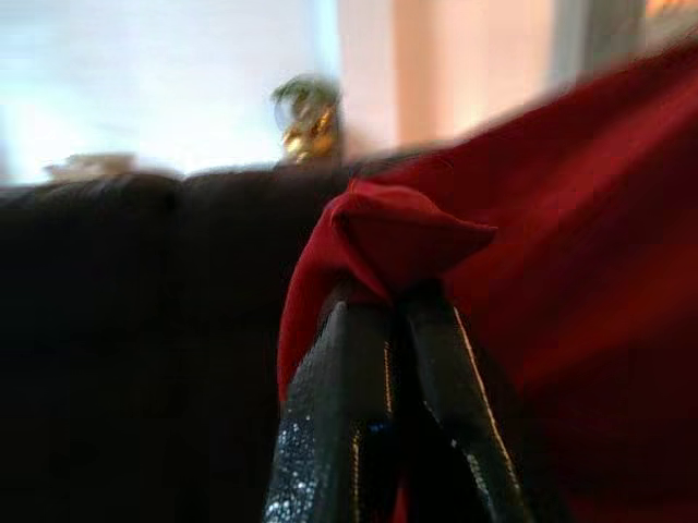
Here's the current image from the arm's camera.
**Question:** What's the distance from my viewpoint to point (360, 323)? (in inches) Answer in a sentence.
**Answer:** That's 2.8 inches.

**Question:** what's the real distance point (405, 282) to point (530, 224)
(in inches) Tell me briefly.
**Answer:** Estimated: 1.5 inches.

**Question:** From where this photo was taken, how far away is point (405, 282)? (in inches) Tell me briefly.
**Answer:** 3.1 inches or so.

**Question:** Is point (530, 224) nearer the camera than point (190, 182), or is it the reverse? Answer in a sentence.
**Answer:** I'd say point (530, 224).

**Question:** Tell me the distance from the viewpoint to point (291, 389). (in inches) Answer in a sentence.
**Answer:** I'd estimate 2.6 inches.

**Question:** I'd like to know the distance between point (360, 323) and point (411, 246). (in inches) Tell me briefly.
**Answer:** Approximately 0.6 inches.

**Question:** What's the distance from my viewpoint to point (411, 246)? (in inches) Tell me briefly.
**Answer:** Estimated at 3.0 inches.

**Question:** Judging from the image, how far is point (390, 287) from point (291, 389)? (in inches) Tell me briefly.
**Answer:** approx 1.0 inches

